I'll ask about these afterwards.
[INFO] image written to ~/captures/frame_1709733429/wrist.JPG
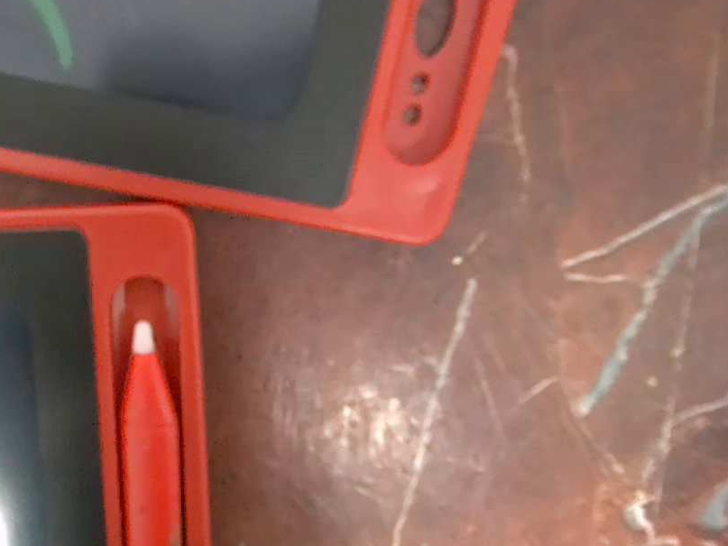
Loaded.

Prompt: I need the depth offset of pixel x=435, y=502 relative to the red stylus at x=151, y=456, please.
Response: It's 2.4 cm deeper.

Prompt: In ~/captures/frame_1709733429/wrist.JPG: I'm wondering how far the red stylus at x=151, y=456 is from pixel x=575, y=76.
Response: Around 7.9 cm.

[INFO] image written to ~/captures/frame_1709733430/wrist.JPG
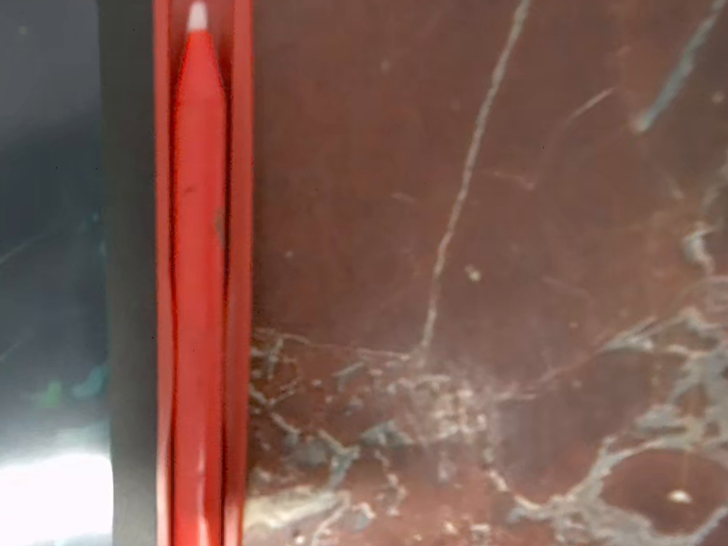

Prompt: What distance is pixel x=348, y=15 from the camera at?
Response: Depth: 10.2 cm.

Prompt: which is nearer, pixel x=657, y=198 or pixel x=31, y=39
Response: The nearer one is pixel x=31, y=39.

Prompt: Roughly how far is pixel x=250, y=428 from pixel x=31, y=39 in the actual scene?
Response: Roughly 7.6 cm in a straight line.

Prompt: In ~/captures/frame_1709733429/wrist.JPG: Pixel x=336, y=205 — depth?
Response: About 8.8 cm.

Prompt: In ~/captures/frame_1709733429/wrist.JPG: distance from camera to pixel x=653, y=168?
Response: 10.7 cm, roughly.

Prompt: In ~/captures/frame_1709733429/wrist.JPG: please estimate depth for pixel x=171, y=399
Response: 8.8 cm.

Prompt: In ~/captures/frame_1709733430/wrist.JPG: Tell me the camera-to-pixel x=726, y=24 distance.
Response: 11.5 cm.

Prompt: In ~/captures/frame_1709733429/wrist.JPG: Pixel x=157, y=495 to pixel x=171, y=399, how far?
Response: Looks like 1.3 cm.

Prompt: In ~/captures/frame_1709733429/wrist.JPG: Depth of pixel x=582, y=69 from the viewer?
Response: Pixel x=582, y=69 sits about 10.0 cm away.

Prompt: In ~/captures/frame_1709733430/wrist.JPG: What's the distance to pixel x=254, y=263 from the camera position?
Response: 10.8 cm from the camera.

